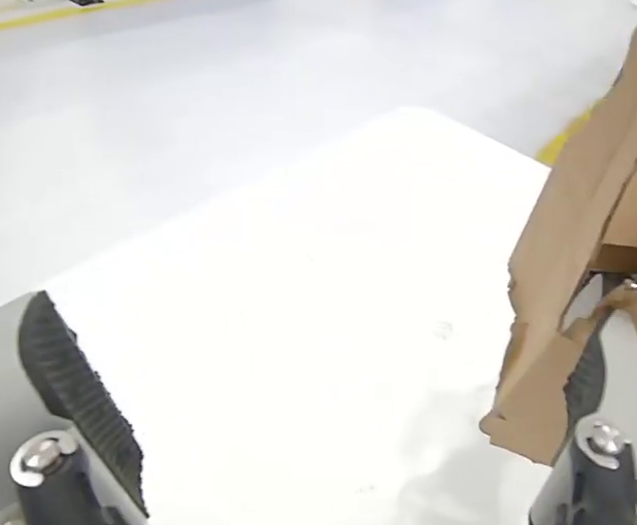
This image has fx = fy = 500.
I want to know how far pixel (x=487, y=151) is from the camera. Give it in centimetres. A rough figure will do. ~76 cm.
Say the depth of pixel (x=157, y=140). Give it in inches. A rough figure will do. ~74 in.
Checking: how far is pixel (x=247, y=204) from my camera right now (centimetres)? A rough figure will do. ~60 cm.
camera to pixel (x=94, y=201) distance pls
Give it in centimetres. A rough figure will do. ~159 cm.
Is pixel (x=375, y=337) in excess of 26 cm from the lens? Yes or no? Yes.
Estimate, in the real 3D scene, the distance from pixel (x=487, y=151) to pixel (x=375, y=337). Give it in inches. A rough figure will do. ~17 in.
